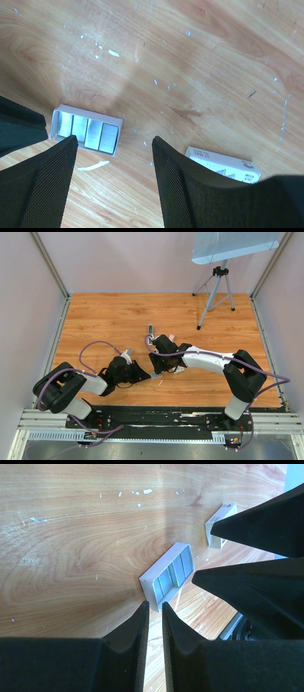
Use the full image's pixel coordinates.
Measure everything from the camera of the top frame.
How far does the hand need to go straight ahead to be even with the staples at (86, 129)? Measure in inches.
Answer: 0.7 inches
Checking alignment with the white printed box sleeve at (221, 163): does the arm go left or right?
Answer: right
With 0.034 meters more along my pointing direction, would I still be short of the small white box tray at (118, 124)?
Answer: no
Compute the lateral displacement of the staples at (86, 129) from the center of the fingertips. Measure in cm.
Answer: left: 2.4 centimeters
